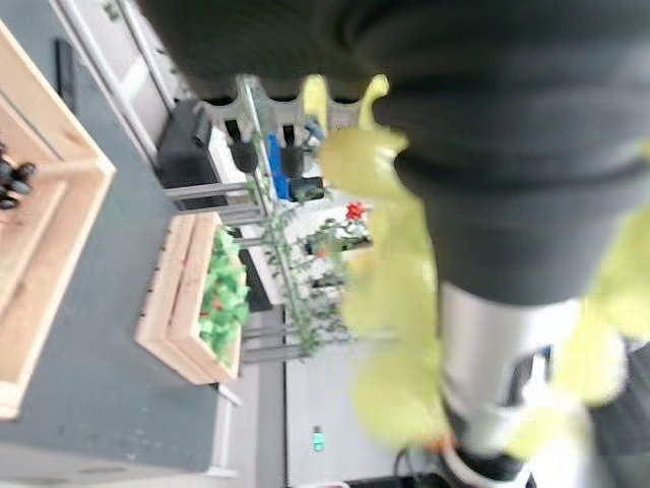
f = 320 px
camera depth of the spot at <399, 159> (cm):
7.2
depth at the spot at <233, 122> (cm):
12.5
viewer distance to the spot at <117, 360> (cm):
51.3
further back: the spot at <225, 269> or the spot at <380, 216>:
spot at <225, 269>
